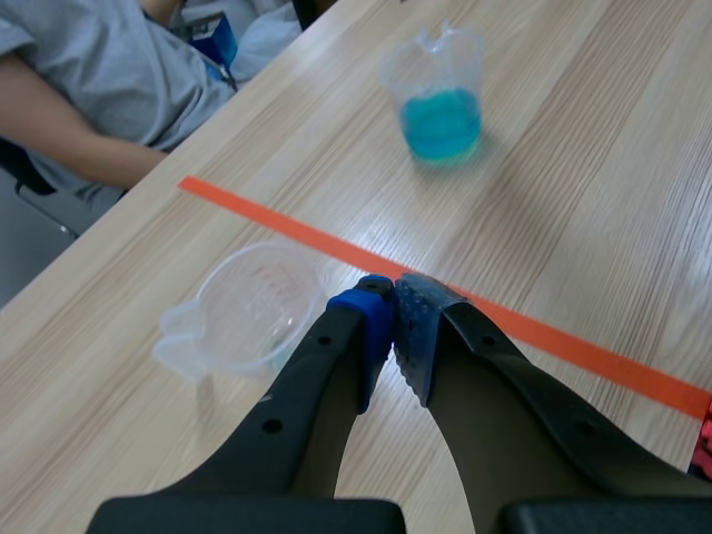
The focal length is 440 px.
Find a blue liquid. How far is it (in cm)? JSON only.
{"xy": [441, 125], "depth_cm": 39.3}
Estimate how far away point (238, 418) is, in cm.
32.8
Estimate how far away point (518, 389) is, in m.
0.073
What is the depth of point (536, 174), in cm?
39.0
